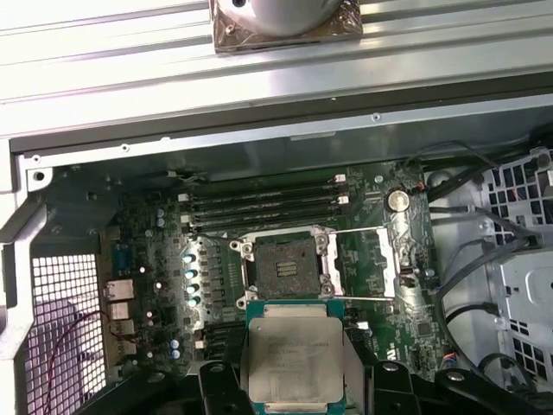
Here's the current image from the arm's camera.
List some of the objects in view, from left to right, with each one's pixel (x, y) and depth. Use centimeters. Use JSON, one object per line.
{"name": "green computer motherboard", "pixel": [193, 252], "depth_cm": 33.0}
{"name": "silver hard drive", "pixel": [238, 25], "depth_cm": 35.9}
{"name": "black cable", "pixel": [487, 360], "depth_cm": 30.5}
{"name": "black cable", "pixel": [490, 308], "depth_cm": 32.2}
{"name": "black cable", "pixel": [518, 231], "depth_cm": 29.2}
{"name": "black cable", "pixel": [541, 136], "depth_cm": 28.0}

